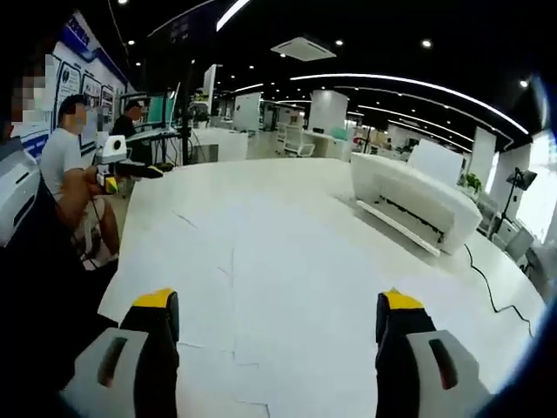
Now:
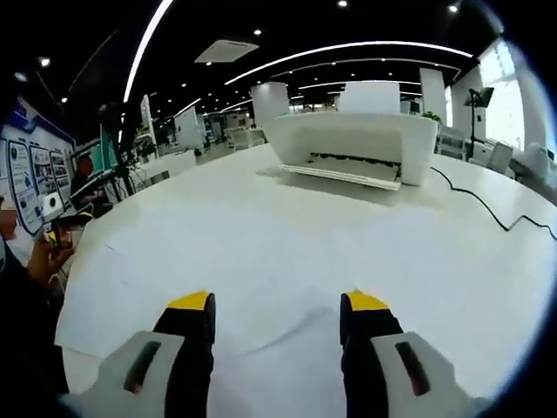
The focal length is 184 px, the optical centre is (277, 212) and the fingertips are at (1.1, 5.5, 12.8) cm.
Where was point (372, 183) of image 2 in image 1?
[421, 243]
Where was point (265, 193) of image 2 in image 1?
[336, 218]
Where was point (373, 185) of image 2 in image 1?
[422, 245]
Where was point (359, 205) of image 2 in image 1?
[410, 258]
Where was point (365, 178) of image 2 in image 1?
[416, 236]
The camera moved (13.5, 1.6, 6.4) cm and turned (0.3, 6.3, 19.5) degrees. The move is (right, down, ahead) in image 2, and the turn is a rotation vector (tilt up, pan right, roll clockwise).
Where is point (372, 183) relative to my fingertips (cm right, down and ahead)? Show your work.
Match in image 1: (421, 243)
Lens distortion: too large to triangulate
Depth by eye ≈ 28.1 cm
Right of the camera ≈ 16.3 cm
Down from the camera ≈ -4.9 cm
From the fingertips = (right, down, depth) - fingertips = (16.3, -4.9, 28.1) - (1.1, 5.5, 12.8) = (15.2, -10.4, 15.3) cm
If I closed now, would that point be between the fingertips? no
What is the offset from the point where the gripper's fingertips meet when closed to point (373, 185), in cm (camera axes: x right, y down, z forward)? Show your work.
Match in image 1: (422, 245)
Lens distortion: too large to triangulate
Depth by eye ≈ 28.1 cm
Right of the camera ≈ 16.4 cm
Down from the camera ≈ -4.6 cm
From the fingertips = (right, down, depth) - fingertips = (16.4, -4.6, 28.1) - (1.1, 5.5, 12.8) = (15.3, -10.1, 15.3) cm
If I closed now, would that point be between the fingertips? no
